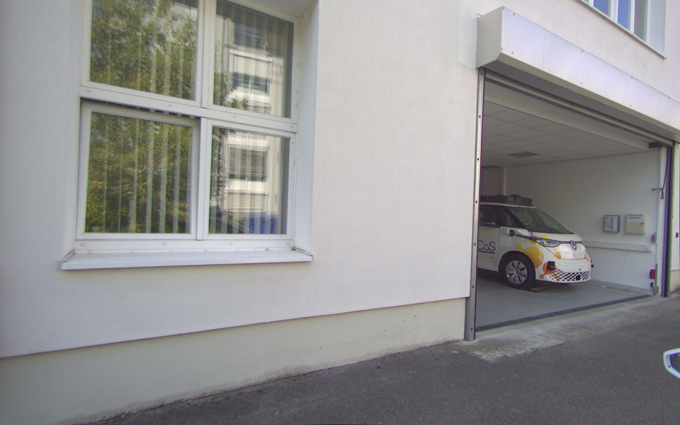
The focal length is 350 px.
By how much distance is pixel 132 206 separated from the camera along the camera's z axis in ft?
9.55

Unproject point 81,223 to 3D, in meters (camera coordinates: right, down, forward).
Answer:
(-2.00, 0.06, 2.67)

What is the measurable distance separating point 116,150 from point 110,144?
16 centimetres

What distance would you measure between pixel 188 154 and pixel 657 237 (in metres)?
9.44

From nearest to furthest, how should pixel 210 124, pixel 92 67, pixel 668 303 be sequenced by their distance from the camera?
pixel 92 67
pixel 210 124
pixel 668 303

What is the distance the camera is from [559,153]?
8.99m

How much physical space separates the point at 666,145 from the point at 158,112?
31.7 ft

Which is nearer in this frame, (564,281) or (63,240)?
(63,240)

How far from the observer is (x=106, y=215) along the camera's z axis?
273 centimetres

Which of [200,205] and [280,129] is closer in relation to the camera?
[200,205]

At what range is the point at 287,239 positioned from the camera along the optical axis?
347 centimetres

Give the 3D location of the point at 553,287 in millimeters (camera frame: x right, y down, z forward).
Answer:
(4428, 1450, 7329)

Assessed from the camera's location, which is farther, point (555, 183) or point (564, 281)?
point (555, 183)

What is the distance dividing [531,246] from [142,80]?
737 cm

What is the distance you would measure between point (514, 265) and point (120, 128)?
877 cm

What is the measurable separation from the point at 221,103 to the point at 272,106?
0.49 m

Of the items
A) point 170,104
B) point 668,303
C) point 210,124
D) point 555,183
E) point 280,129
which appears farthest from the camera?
point 555,183

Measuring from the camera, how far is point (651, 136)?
23.4ft

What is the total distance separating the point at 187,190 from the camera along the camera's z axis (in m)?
3.06

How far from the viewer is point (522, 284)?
747 centimetres

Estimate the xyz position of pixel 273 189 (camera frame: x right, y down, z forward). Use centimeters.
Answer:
(-75, -27, 377)

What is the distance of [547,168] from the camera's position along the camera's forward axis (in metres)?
9.58

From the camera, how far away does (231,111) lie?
3.18 metres
